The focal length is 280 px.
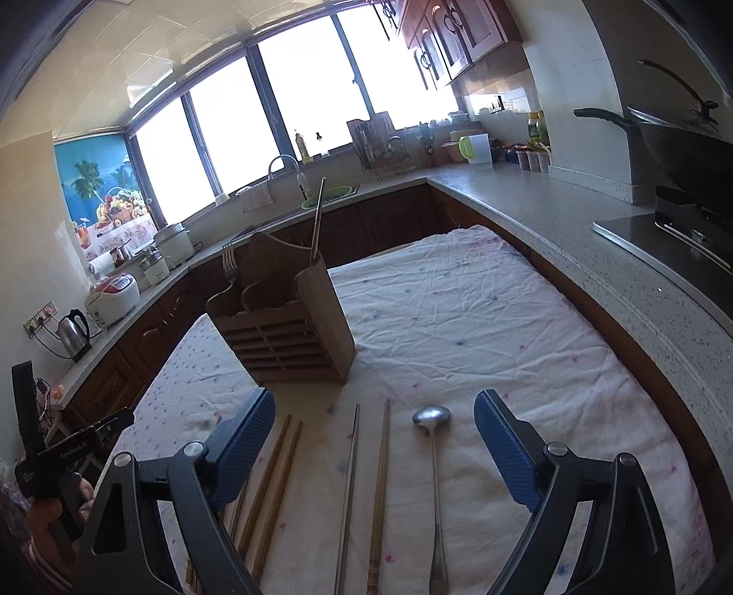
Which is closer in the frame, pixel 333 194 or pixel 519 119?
pixel 519 119

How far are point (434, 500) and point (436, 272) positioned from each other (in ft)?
1.247

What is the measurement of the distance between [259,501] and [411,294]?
35.8 cm

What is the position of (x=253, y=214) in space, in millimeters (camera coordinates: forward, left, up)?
(1796, 847, 709)

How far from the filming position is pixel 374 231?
1.354 meters

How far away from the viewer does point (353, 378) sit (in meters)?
0.328

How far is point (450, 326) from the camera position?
0.353 meters

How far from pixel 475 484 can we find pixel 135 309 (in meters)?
1.551

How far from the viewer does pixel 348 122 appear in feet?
4.718

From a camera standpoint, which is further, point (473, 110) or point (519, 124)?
point (473, 110)

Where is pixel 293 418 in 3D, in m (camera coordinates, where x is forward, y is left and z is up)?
(0.299, 0.090, -0.119)

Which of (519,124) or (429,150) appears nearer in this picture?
(519,124)

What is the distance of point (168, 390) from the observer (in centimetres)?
42.7

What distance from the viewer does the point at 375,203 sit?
1.277 metres

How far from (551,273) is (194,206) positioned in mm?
2500

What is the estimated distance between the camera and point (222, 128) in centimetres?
160.8

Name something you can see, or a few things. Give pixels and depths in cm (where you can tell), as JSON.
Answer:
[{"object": "wok", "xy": [678, 147]}, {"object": "stone counter", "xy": [573, 238], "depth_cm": 33.0}, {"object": "chopsticks", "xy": [378, 485], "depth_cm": 20.4}, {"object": "metal spoon", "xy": [433, 462], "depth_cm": 20.8}]

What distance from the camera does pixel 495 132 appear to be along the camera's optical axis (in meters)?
1.326
